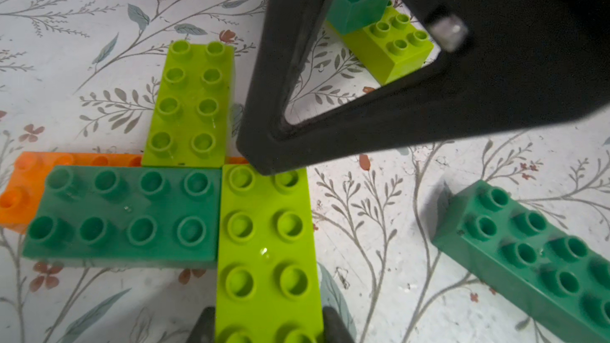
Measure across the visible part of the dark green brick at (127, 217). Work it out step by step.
True span: about 5.9 cm
Edge pixels: (35, 215), (218, 219)
Apparent span = sqrt((218 - 35)^2 + (219 - 215)^2) = 183 px
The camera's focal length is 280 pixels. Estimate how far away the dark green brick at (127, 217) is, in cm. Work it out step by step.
Distance from the camera = focal length * true span / apparent span = 280 * 5.9 / 183 = 9.0 cm
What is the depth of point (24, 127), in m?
0.152
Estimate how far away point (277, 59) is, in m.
0.066
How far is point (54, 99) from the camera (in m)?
0.161
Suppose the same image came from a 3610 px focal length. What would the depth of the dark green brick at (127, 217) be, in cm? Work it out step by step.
Distance from the camera = focal length * true span / apparent span = 3610 * 5.9 / 183 = 116.4 cm
